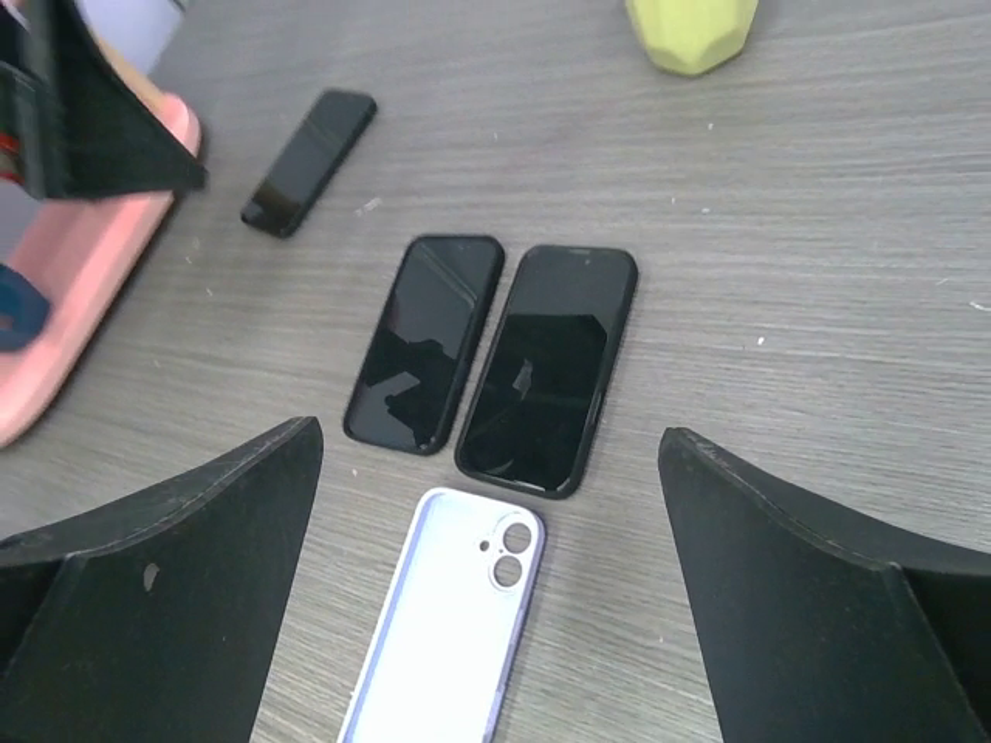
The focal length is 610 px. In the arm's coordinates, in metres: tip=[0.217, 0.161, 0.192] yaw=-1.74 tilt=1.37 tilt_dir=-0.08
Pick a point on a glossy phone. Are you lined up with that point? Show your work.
Glossy phone: at (428, 332)
Going straight down, the gripper lands at: (641, 560)
Error right in the image: about -0.117 m
Error up in the image: about 0.145 m
Image right, in the arm's axes = (cos(yaw), sin(yaw)) = (cos(-1.74), sin(-1.74)) = (-0.168, -0.986)
Image up, in the arm's axes = (-sin(yaw), cos(yaw)) = (0.986, -0.168)
Move = error right * image right + error up * image up = -0.117 * (-0.168, -0.986) + 0.145 * (0.986, -0.168) = (0.163, 0.091) m
New position = tip + move = (0.217, 0.161) + (0.163, 0.091) = (0.380, 0.252) m
Length of the move = sqrt(0.163^2 + 0.091^2) = 0.187 m
Lined up (within 0.02 m)? 0.187 >= 0.02, so no
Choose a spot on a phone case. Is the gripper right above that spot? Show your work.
Phone case: at (431, 681)
Going straight down, the gripper lands at: (641, 560)
Error right in the image: about -0.114 m
Error up in the image: about -0.053 m
Image right, in the arm's axes = (cos(yaw), sin(yaw)) = (cos(-1.74), sin(-1.74)) = (-0.168, -0.986)
Image up, in the arm's axes = (-sin(yaw), cos(yaw)) = (0.986, -0.168)
Move = error right * image right + error up * image up = -0.114 * (-0.168, -0.986) + (-0.053) * (0.986, -0.168) = (-0.033, 0.121) m
New position = tip + move = (0.217, 0.161) + (-0.033, 0.121) = (0.184, 0.282) m
Length of the move = sqrt((-0.033)^2 + 0.121^2) = 0.125 m
Lined up (within 0.02 m)? 0.125 >= 0.02, so no
